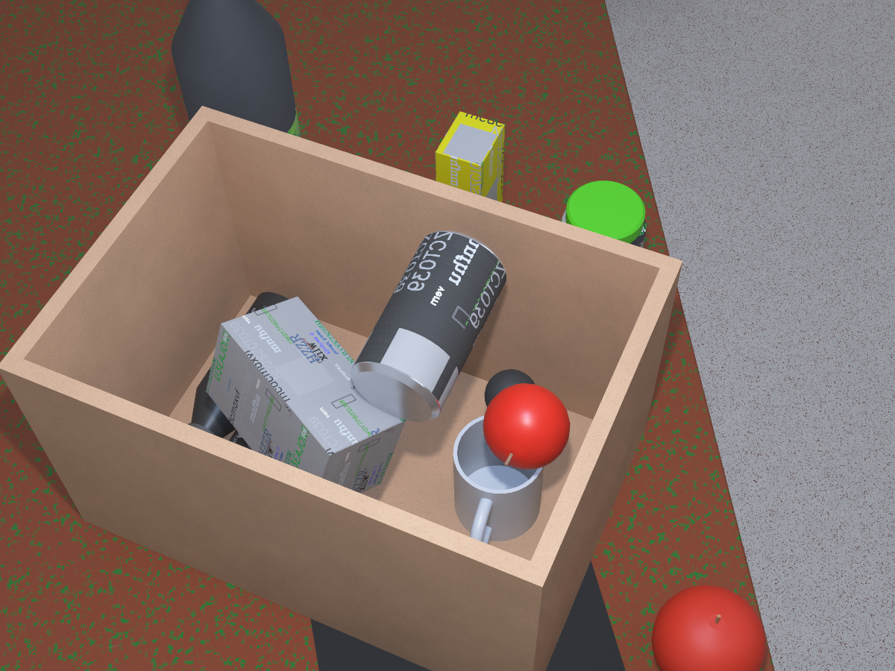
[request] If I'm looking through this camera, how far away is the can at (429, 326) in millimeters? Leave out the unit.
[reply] 809
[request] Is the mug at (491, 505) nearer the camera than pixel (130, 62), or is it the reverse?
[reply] mug at (491, 505)
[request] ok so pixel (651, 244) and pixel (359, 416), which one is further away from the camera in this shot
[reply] pixel (651, 244)
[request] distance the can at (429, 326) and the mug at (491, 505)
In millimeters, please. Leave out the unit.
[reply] 167
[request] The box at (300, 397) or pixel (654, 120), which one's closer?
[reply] box at (300, 397)
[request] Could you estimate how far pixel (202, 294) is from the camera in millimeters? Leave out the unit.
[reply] 1011
